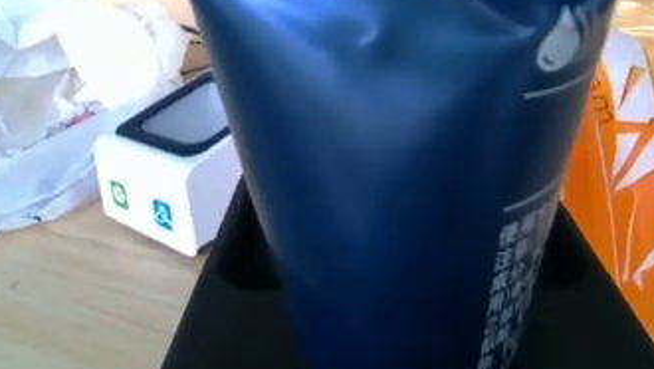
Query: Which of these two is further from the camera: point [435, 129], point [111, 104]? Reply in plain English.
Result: Point [111, 104], I'd say.
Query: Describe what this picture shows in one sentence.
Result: A dark blue tube-like container with pale printed writing is held up close to the camera, with a white box-shaped device, a white plastic bag and orange packaging behind it.
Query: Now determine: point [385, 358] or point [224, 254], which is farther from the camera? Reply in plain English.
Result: The farther one is point [224, 254].
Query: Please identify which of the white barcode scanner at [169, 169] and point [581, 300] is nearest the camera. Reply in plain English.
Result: That would be point [581, 300].
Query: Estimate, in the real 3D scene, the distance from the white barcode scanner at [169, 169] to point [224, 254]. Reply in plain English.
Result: I get 0.247 meters.
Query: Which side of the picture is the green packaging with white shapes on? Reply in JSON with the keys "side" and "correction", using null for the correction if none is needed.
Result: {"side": "right", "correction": "The packaging with white shapes is orange, not green."}
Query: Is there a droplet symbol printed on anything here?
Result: Yes, there is.
